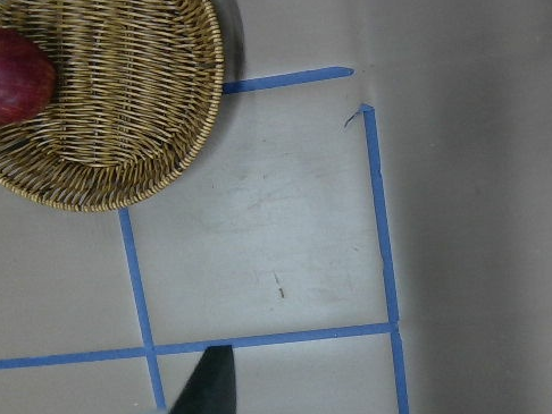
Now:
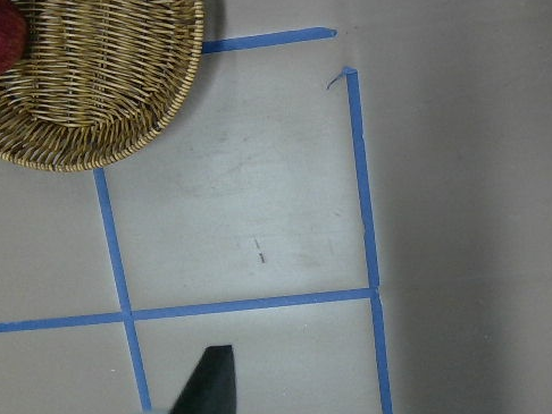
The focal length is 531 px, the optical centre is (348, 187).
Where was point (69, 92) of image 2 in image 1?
[95, 134]
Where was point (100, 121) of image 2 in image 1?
[124, 161]
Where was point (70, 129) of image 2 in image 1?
[96, 170]
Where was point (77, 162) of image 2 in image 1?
[102, 202]
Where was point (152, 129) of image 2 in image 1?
[174, 170]
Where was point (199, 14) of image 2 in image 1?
[219, 58]
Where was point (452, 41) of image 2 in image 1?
[468, 77]
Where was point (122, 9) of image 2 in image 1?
[145, 54]
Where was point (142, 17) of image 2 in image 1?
[165, 61]
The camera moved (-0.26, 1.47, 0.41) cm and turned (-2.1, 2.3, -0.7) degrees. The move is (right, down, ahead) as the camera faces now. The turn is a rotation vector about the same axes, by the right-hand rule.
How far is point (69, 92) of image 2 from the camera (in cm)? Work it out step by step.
In image 1: (95, 134)
Lens distortion: small
With the camera's turn undone = (95, 134) rotated by (2.1, -2.3, 0.7) degrees = (68, 110)
Disparity in y = 110 − 92 = 18 px
Pixels from centre = 110 − 187 = -77 px
Depth = (focal length × move down − pixels from centre × move ahead) ÷ disparity = (531 × 1.47 − (-77) × 0.41) ÷ 18 = (780.57 − (-31.57)) ÷ 18 = 812.14 ÷ 18 = 45.1 cm
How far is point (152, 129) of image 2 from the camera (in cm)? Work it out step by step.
In image 1: (174, 170)
Lens distortion: small
With the camera's turn undone = (174, 170) rotated by (2.1, -2.3, 0.7) degrees = (150, 148)
Disparity in y = 148 − 129 = 19 px
Pixels from centre = 148 − 187 = -39 px
Depth = (focal length × move down − pixels from centre × move ahead) ÷ disparity = (531 × 1.47 − (-39) × 0.41) ÷ 19 = (780.57 − (-15.99)) ÷ 19 = 796.56 ÷ 19 = 41.9 cm
